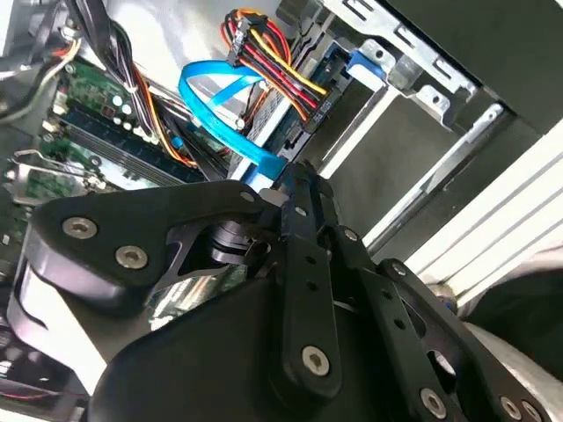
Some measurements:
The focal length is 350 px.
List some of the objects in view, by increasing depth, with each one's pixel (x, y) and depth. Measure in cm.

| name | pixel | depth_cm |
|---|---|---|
| black cable bundle | [212, 165] | 30.0 |
| green motherboard | [85, 84] | 30.1 |

